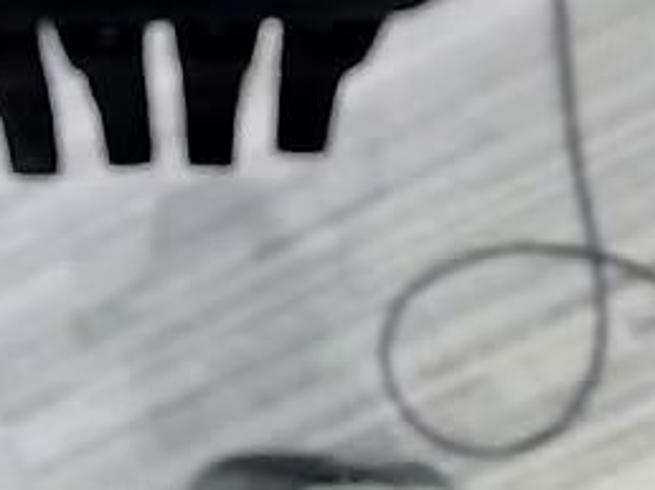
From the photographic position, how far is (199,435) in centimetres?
64.5

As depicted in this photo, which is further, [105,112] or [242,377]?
[242,377]

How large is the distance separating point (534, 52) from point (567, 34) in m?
0.031

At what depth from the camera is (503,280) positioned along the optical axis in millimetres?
656

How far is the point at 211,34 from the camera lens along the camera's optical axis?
132 millimetres

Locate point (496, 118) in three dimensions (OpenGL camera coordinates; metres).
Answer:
(0.139, 0.108, -0.664)

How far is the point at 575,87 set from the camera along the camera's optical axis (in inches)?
26.18

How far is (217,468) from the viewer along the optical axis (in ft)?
2.079

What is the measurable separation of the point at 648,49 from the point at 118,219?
1.530 feet

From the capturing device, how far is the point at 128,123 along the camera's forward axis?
16.1 centimetres

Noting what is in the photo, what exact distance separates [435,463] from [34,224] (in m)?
0.388

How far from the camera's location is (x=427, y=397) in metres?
0.650

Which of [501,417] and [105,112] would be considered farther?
[501,417]

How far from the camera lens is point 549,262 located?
657mm

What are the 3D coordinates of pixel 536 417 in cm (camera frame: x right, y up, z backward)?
(15.9, -13.2, -64.8)

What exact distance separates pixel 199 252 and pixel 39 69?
53.3 cm

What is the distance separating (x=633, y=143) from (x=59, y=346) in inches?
19.92

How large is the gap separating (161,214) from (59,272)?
0.339 ft

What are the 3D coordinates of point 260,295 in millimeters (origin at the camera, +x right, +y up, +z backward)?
(-58, -42, -653)

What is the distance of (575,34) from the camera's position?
0.667m
